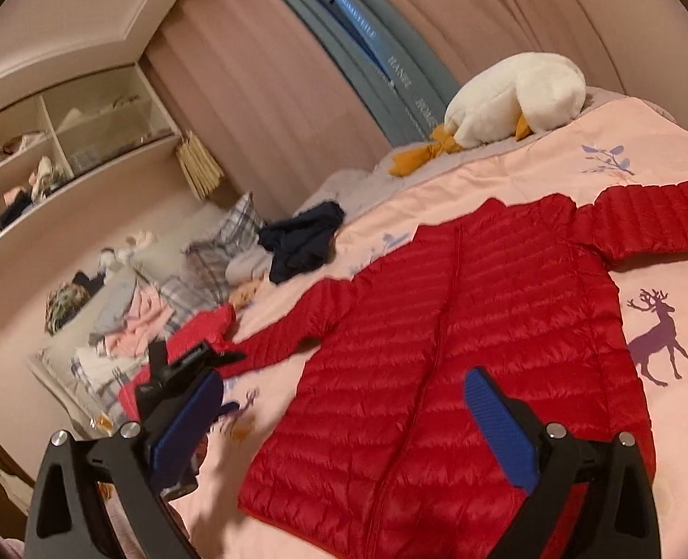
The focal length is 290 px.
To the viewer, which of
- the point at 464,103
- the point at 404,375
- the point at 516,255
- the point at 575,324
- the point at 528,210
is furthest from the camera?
the point at 464,103

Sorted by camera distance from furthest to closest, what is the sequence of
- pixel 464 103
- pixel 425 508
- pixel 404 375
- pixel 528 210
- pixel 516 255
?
pixel 464 103
pixel 528 210
pixel 516 255
pixel 404 375
pixel 425 508

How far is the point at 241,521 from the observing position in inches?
9.72

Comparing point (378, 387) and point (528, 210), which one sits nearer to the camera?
point (378, 387)

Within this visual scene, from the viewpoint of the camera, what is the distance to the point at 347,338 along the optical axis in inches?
16.65

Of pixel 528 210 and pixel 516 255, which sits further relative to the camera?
pixel 528 210

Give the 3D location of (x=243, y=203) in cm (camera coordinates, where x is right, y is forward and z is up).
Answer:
(-54.1, 149.6, 41.4)

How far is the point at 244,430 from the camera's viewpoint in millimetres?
413

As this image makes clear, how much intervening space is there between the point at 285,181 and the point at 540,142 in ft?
4.766

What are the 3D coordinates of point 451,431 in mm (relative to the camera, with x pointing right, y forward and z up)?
(87, 204, -122)

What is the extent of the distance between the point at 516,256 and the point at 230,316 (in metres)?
0.816

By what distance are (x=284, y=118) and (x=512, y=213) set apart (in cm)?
145.6

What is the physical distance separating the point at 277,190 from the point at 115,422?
1.531 metres

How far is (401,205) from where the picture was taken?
0.766m

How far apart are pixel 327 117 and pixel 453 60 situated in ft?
2.360

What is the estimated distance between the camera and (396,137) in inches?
52.92

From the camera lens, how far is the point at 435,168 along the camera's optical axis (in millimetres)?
781

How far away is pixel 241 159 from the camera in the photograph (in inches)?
66.26

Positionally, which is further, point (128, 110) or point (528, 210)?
point (128, 110)

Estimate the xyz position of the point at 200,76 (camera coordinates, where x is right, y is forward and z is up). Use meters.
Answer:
(-0.918, 1.390, 1.309)

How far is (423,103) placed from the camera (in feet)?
3.961

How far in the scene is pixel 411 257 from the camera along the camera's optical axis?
52.7cm

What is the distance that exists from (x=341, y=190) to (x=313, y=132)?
39.6cm
